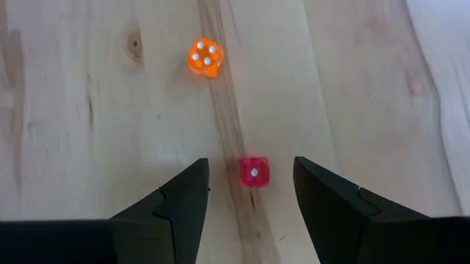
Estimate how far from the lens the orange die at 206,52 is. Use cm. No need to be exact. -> It's roughly 11 cm from the lens.
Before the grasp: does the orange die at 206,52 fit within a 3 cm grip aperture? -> Yes
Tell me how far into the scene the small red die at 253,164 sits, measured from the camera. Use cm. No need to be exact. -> Its depth is about 11 cm.
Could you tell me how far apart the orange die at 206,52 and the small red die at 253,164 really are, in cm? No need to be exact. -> ~6 cm
